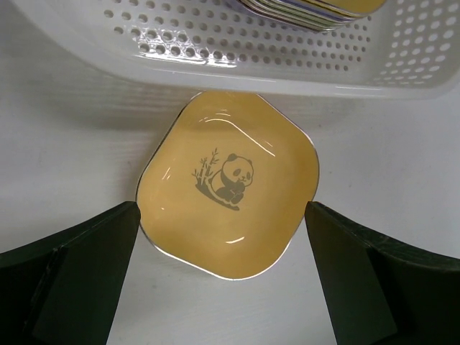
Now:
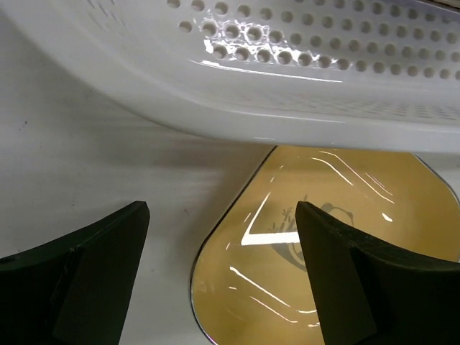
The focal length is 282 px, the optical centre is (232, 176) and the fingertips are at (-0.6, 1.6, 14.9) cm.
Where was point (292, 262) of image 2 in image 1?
[213, 199]
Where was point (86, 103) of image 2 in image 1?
[47, 83]
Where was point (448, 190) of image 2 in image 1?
[304, 135]
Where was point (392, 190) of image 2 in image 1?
[272, 141]
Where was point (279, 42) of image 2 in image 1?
[185, 41]
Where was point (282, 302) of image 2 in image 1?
[208, 229]
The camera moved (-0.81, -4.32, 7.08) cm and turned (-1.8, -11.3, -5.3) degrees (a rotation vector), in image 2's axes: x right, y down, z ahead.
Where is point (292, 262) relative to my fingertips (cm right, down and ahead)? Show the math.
Match in image 1: (213, 199)
Lens distortion: small
Corrected for the turn = (213, 199) rotated by (1.8, 11.3, 5.3) degrees = (267, 191)
Parallax in y = 191 - 262 = -71 px
Pixels from centre = 191 - 176 = 15 px
Depth = (focal length × move down - pixels from centre × move ahead) / parallax = (282 × (-4.32) - 15 × 7.08) / (-71) = (-1218.24 - 106.2) / (-71) = -1324.44 / (-71) = 18.7 cm
Right of the camera = (x - centre x) × depth / focal length = (292 - 232) × 18.7 / 282 = 4.0 cm
Down from the camera = (y - centre y) × depth / focal length = (262 - 176) × 18.7 / 282 = 5.7 cm
From the fingertips = (right, down, depth) - fingertips = (4.0, 5.7, 18.7) - (-0.6, 1.6, 14.9) = (4.6, 4.1, 3.8) cm
Would the fingertips close on that exact spot? no
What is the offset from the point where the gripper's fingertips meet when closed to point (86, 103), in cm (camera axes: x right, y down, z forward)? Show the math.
Match in image 1: (47, 83)
Lens distortion: small
Corrected for the turn = (47, 83) rotated by (1.8, 11.3, 5.3) degrees = (125, 70)
Parallax in x = 125 - 86 = 39 px
Pixels from centre = 125 - 232 = -107 px
Depth = (focal length × move right - pixels from centre × move ahead) / parallax = (282 × (-0.81) - (-107) × 7.08) / 39 = (-228.42 - (-757.56)) / 39 = 529.14 / 39 = 13.6 cm
Right of the camera = (x - centre x) × depth / focal length = (86 - 232) × 13.6 / 282 = -7.0 cm
Down from the camera = (y - centre y) × depth / focal length = (103 - 176) × 13.6 / 282 = -3.5 cm
From the fingertips = (right, down, depth) - fingertips = (-7.0, -3.5, 13.6) - (-0.6, 1.6, 14.9) = (-6.4, -5.1, -1.3) cm
Would the fingertips close on that exact spot? no
